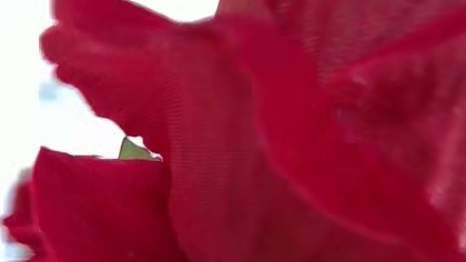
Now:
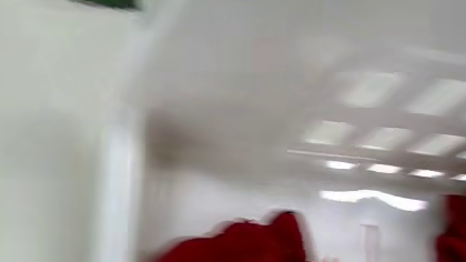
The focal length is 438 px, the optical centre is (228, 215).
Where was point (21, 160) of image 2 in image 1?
out of view
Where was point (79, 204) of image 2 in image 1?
out of view
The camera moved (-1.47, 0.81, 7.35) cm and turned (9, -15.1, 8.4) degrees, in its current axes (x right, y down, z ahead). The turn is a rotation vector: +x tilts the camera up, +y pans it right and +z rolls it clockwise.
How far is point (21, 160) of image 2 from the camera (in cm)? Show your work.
Match in image 1: out of view, so can't triangulate
Estimated depth ~ 18.2 cm
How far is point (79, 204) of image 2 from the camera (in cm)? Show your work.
Match in image 1: out of view, so can't triangulate
Estimated depth ~ 18.4 cm
